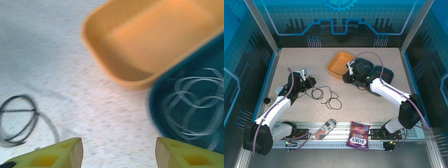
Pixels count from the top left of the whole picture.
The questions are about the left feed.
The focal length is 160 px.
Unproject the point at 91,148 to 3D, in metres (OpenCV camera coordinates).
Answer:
(-0.033, 0.107, 0.253)

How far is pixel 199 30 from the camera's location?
0.944ft

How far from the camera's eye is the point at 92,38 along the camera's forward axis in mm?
287

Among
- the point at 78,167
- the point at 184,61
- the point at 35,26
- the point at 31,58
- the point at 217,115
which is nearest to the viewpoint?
the point at 78,167

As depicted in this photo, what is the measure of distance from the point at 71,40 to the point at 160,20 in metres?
0.190

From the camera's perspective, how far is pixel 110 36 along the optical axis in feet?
1.032

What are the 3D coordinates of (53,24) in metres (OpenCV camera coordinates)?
(-0.138, -0.139, 0.368)

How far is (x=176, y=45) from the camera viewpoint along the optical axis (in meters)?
0.286

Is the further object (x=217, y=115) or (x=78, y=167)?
(x=217, y=115)

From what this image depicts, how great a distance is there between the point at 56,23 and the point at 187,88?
0.318 metres

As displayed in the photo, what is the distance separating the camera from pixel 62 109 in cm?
28.8

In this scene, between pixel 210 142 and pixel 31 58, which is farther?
pixel 31 58

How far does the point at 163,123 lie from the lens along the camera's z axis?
0.240m

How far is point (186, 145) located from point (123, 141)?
185mm

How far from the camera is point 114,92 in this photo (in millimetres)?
280

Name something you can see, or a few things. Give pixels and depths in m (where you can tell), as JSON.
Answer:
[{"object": "white cable", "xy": [203, 102]}, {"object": "empty orange bin", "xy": [155, 35], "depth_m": 0.302}]

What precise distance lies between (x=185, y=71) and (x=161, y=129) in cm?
10.7

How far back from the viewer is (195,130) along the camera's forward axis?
230 millimetres
